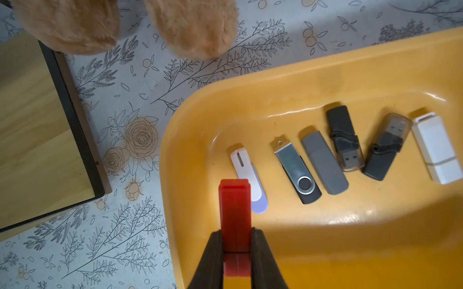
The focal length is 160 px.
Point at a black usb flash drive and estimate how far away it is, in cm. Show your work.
Position in the image: (343, 136)
Edges: (333, 142), (356, 135)
Span in pixels = √((356 − 333)² + (142 − 135)²) = 24 px
Actual span ≈ 2.0 cm
Depth = focal length × actual span ÷ span in pixels = 160 × 2.0 ÷ 24 = 13.3 cm
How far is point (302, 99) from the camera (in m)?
0.146
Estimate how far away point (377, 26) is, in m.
0.142
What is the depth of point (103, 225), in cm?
18.6
